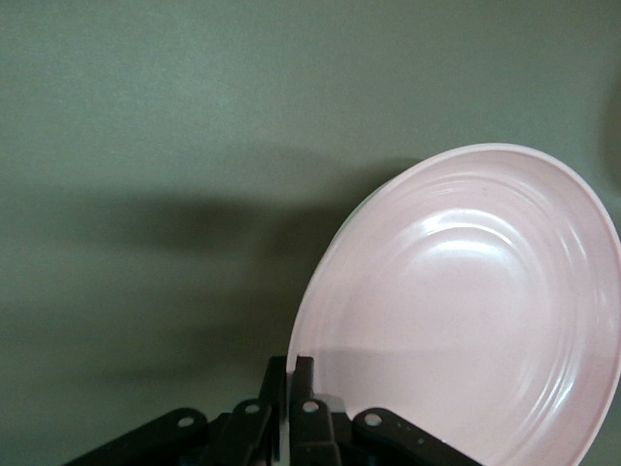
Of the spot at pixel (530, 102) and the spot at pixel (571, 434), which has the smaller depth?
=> The spot at pixel (571, 434).
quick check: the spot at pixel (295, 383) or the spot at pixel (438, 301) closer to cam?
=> The spot at pixel (295, 383).
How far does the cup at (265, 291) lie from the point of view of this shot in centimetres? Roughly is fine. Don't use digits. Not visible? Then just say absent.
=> absent
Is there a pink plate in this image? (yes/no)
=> Yes.
